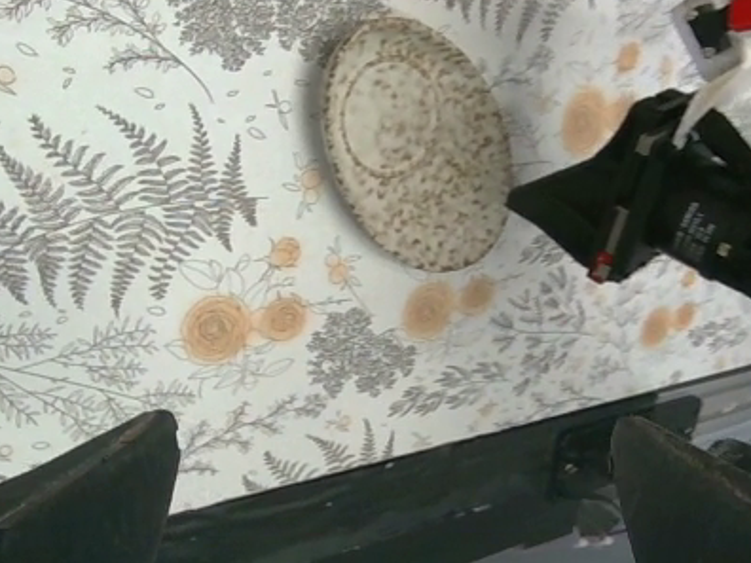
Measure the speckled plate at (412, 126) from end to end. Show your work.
Physical size ≈ 15.8 cm
Edges: (385, 17), (448, 270)
Apparent size = √((448 − 385)² + (270 − 17)²) = 261 px
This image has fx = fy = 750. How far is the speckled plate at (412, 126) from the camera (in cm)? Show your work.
Depth = focal length × physical size / apparent size = 750 × 15.8 / 261 = 45.4 cm
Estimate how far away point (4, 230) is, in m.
0.333
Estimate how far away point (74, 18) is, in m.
0.319
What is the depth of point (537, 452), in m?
0.622
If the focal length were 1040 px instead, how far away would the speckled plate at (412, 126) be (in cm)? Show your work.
Depth = focal length × physical size / apparent size = 1040 × 15.8 / 261 = 63.0 cm
